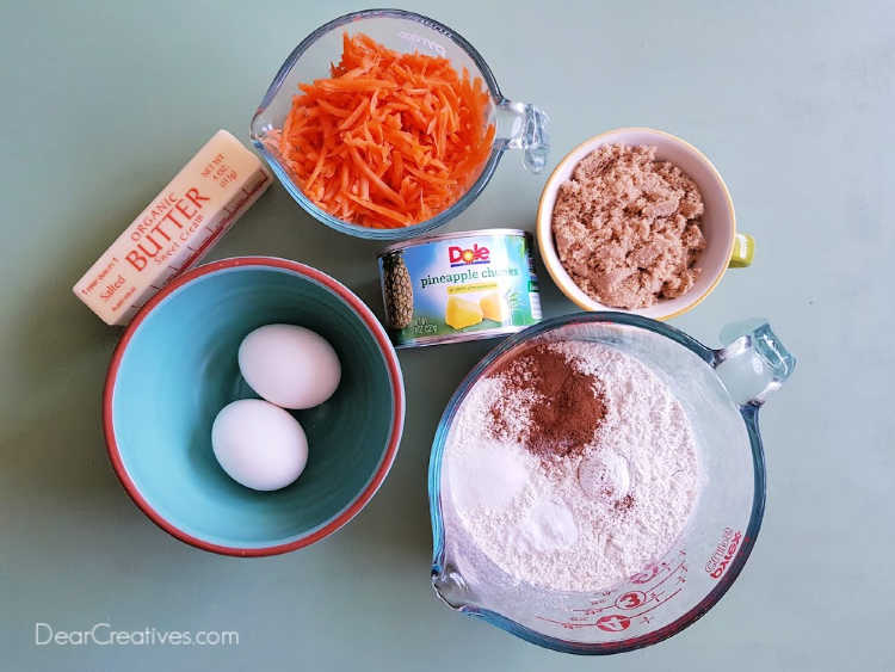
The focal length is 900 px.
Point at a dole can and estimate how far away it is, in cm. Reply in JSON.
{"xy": [458, 287], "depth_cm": 46.5}
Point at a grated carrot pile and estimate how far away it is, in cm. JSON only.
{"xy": [386, 136], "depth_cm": 45.6}
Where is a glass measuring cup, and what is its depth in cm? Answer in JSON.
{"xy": [704, 535], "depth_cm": 47.3}
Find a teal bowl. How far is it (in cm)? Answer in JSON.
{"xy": [208, 378], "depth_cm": 49.2}
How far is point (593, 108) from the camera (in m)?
0.530
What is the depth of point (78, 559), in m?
0.511
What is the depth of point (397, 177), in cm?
46.3
